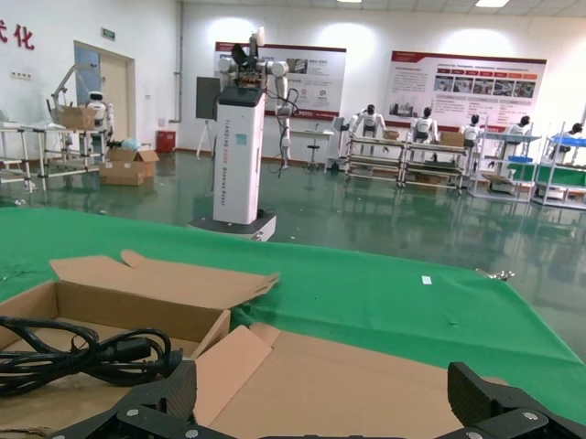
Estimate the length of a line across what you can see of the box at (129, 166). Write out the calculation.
True size ~ 73.0 cm
Edges: (100, 165), (154, 168)
Size in the image = sqrt((154 - 100)**2 + (168 - 165)**2) = 54 px
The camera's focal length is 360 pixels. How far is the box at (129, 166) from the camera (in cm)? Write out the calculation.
Distance from the camera = focal length * true size / size in the image = 360 * 73.0 / 54 = 486.7 cm
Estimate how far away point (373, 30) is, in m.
6.04
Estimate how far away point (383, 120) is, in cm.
597.1
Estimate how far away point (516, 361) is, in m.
0.46
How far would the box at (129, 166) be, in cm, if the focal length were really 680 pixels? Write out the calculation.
Distance from the camera = focal length * true size / size in the image = 680 * 73.0 / 54 = 919.3 cm
